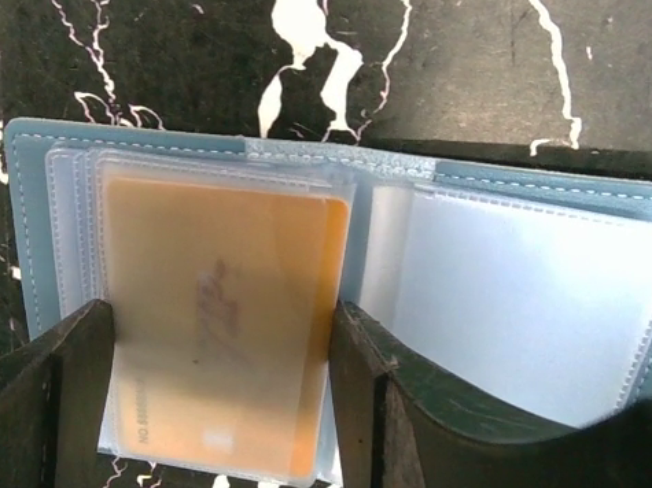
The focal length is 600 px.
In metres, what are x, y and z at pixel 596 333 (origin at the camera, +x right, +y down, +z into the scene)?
(0.064, 0.021, 0.151)

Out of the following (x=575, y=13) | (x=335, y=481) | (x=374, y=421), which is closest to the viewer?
(x=374, y=421)

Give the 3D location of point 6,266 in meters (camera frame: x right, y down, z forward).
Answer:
(-0.087, 0.006, 0.151)

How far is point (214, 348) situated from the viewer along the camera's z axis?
5.73 inches

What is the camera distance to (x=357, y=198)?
0.14 meters

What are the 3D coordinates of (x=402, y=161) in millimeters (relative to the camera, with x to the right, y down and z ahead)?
(17, -18, 136)

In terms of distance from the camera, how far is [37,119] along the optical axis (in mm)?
133

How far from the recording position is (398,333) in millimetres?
150

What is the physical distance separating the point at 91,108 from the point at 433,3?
0.08 m

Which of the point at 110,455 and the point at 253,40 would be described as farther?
the point at 110,455

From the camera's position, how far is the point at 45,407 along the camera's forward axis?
89 millimetres

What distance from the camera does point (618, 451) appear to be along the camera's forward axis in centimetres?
4.2

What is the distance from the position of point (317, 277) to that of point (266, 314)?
0.02m

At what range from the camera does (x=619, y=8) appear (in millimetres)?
125

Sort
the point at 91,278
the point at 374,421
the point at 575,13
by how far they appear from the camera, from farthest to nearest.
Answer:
1. the point at 91,278
2. the point at 575,13
3. the point at 374,421

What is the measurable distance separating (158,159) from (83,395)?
0.06 meters

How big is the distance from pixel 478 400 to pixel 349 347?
0.04 meters

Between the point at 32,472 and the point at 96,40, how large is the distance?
0.09 metres

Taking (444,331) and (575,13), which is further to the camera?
(444,331)

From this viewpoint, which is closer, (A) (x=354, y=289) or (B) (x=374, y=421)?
(B) (x=374, y=421)

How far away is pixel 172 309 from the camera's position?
140mm

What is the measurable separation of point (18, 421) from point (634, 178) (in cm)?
13.3

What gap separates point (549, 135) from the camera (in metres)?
0.14
